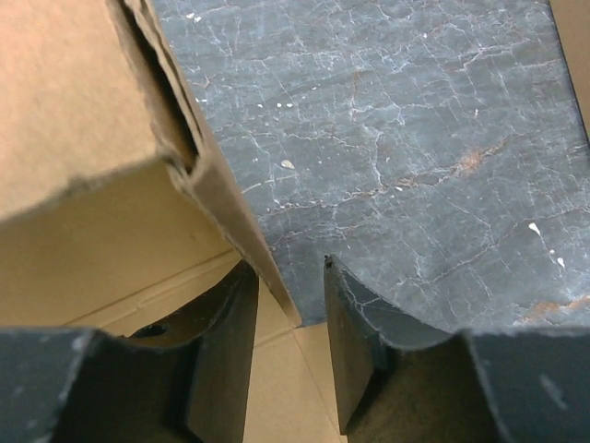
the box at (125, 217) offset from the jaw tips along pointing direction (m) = 0.050
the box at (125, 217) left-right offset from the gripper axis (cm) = left by 9.4
